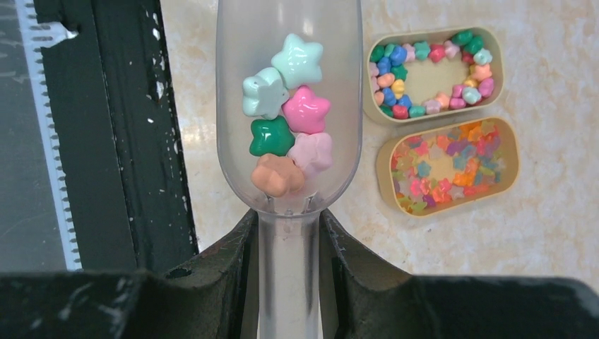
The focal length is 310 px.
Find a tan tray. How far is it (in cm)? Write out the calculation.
Location: (433, 78)
Edges: (427, 31), (436, 117)
Size in pixels = sqrt((436 - 427)^2 + (117 - 31)^2) = 86 px
Physical size: about 10.6 cm
Depth = focal length * physical size / size in pixels = 310 * 10.6 / 86 = 38.2 cm
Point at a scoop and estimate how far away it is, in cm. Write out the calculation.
Location: (254, 26)
Edges: (222, 169), (355, 169)
Size in pixels = 355 - 222 = 133 px
Physical size: about 5.4 cm
Depth = focal length * physical size / size in pixels = 310 * 5.4 / 133 = 12.6 cm
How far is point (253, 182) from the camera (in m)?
0.12
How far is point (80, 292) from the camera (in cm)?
3.2
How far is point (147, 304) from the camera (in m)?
0.04
